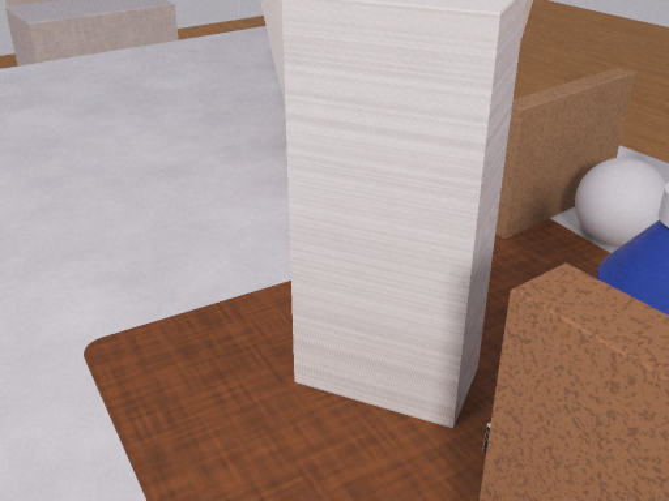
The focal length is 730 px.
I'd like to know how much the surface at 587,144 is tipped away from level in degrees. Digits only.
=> 90
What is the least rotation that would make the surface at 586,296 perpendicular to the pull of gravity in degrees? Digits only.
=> 0
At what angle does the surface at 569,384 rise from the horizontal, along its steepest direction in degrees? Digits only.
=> 90
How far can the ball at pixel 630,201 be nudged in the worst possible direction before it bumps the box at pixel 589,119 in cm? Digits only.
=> 1.9
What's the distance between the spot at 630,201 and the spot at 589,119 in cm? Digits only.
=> 8.9
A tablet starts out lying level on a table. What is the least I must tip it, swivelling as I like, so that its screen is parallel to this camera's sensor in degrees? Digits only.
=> 59
